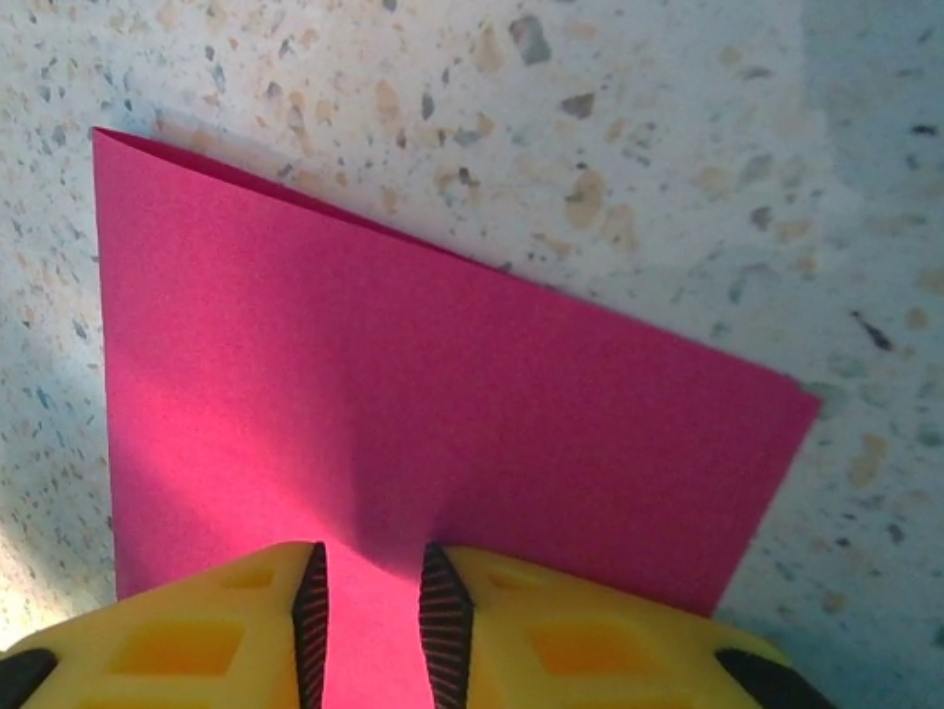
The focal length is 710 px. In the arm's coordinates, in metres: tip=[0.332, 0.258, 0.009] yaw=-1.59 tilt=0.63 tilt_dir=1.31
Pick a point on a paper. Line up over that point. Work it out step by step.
Paper: at (326, 378)
Going straight down, the gripper lands at: (392, 565)
Error right in the image ≈ -0.010 m
Error up in the image ≈ 0.026 m
Image right, in the arm's axes = (cos(yaw), sin(yaw)) = (cos(-1.59), sin(-1.59)) = (-0.019, -1.000)
Image up, in the arm's axes = (-sin(yaw), cos(yaw)) = (1.000, -0.019)
Move = error right · image right + error up · image up = -0.010 · (-0.019, -1.000) + 0.026 · (1.000, -0.019) = (0.026, 0.010) m
Target = tip + move = (0.332, 0.258) + (0.026, 0.010) = (0.358, 0.268) m
Distance to move = √(0.026² + 0.010²) = 0.028 m
Already lined up (within 0.02 m)? 0.028 ≥ 0.02, so no
